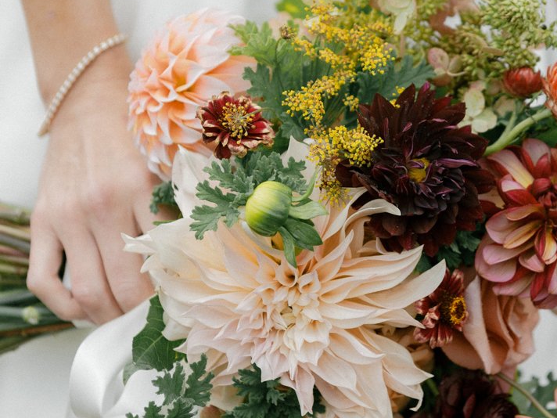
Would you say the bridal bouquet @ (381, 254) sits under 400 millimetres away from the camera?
no
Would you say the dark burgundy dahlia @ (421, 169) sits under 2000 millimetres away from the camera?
yes
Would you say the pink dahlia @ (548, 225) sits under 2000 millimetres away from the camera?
yes
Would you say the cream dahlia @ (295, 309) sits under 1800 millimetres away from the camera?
yes
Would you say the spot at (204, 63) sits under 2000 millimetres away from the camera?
yes
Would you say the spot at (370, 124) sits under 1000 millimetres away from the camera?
yes
